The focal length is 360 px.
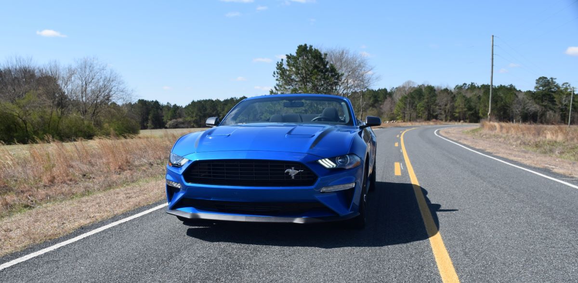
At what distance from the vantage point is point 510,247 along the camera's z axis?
3432 millimetres

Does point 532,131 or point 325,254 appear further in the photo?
point 532,131

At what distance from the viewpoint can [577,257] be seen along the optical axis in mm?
3154

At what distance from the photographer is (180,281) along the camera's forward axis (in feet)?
8.74

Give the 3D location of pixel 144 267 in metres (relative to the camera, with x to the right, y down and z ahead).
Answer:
(-1.19, 1.04, 2.94)

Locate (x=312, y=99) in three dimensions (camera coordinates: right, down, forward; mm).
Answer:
(365, -646, 5473)

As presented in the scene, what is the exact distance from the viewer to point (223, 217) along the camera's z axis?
3.35m

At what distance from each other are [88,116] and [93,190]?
35.1m

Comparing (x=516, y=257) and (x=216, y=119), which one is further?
(x=216, y=119)

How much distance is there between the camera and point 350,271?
9.33 feet

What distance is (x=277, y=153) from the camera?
3.33 metres

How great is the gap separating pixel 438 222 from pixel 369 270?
6.11ft

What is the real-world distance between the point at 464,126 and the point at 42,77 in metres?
57.2

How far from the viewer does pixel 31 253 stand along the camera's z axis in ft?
10.9

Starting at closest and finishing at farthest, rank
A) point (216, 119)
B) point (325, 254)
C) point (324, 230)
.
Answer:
point (325, 254), point (324, 230), point (216, 119)

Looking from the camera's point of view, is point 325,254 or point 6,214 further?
point 6,214

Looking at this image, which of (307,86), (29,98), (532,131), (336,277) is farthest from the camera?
(307,86)

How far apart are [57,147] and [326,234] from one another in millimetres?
8949

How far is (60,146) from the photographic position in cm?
993

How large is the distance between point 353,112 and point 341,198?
216 centimetres

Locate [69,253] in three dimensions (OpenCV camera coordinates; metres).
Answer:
(-2.04, 1.04, 3.31)

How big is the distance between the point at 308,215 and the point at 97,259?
1.92 metres

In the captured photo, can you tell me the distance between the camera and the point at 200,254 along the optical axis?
127 inches
